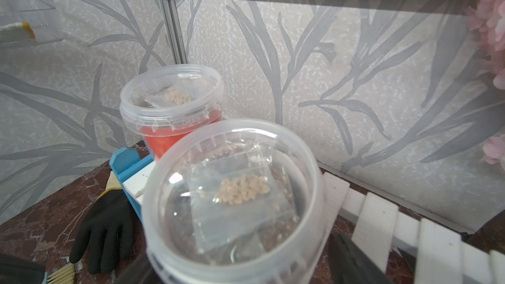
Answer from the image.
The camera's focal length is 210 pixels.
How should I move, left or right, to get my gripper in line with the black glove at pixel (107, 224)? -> left
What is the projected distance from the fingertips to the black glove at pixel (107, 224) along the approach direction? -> 21.7 cm
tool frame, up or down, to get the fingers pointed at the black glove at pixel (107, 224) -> down
